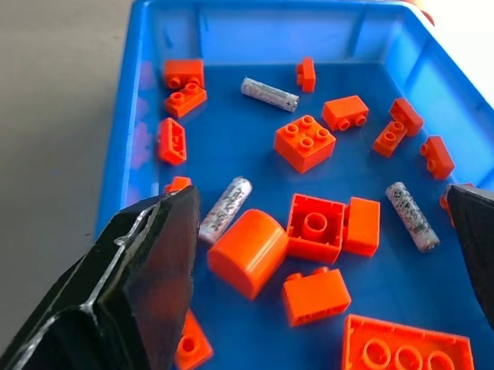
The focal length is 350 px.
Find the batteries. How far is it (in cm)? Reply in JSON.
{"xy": [269, 94], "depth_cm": 27.7}
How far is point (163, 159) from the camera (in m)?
0.231
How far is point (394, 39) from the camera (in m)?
0.321
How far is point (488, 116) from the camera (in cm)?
22.7
